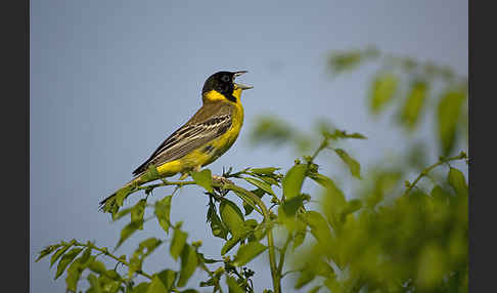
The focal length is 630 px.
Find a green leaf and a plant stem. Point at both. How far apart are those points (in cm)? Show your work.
Green leaf: at (449, 118), depth ≈ 46.2 cm
Plant stem: at (113, 256), depth ≈ 57.2 cm
Difference across the image ≈ 29.7 cm
Depth difference = 57.2 - 46.2 = 11.0 cm
Distance = √(difference across the image² + depth difference²) = √(29.7² + 11.0²) = 31.7 cm
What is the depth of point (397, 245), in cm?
46.7
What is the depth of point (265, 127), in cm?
50.8
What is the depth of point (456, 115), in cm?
46.2
